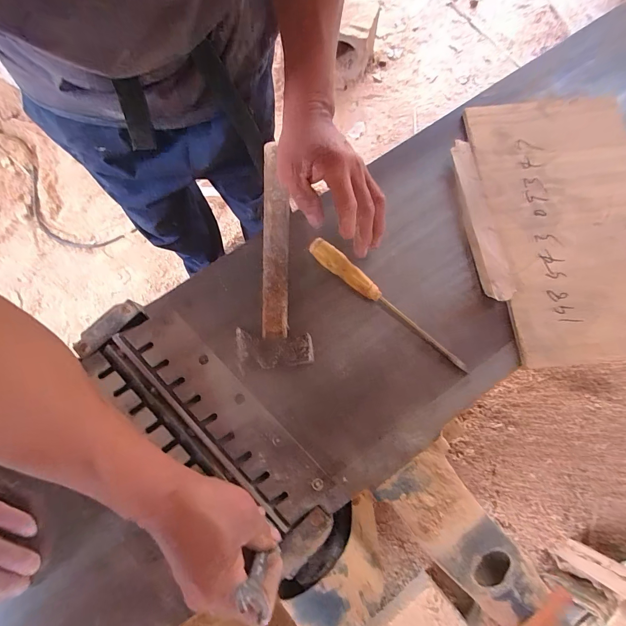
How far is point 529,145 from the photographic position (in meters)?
0.464

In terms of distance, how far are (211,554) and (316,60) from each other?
0.452 metres

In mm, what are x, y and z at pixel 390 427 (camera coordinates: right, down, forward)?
(90, 135, 359)

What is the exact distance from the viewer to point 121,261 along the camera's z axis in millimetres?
1267

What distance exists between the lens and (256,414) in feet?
1.202

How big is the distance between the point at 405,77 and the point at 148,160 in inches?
56.17

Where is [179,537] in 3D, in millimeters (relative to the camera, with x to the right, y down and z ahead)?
(-103, 174, 237)

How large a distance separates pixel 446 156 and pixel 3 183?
1.755 metres

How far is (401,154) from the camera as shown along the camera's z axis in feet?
1.576

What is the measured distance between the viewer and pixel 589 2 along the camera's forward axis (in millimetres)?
1635

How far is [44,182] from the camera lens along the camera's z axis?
1.353 m

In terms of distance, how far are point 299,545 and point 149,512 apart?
18.0 cm

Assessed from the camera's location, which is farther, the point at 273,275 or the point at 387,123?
the point at 387,123

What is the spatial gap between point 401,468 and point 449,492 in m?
0.060

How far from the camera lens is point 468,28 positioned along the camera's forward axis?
5.290 ft

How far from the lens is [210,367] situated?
1.252 ft

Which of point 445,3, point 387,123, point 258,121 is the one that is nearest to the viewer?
point 258,121

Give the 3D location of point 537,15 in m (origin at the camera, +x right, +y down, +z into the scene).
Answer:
(1.151, -1.516, 1.642)

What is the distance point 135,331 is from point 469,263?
44.2 cm

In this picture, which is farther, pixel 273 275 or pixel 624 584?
pixel 624 584

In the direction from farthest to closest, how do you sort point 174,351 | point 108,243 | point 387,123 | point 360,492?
point 387,123
point 108,243
point 174,351
point 360,492

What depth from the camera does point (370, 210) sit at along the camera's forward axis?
0.350 m
